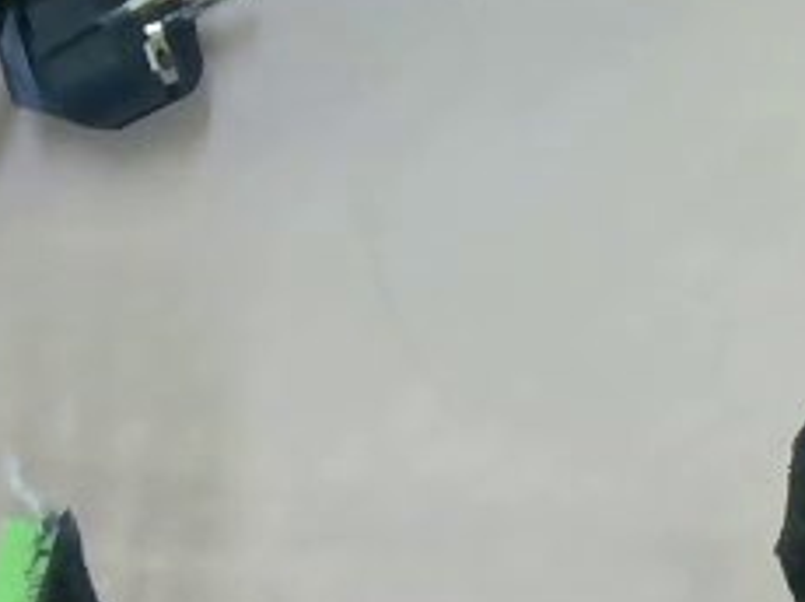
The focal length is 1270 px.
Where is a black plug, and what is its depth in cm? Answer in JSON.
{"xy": [96, 36], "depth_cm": 25.3}
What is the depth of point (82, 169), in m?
0.283
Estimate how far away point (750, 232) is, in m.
0.277
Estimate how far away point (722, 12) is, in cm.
27.6
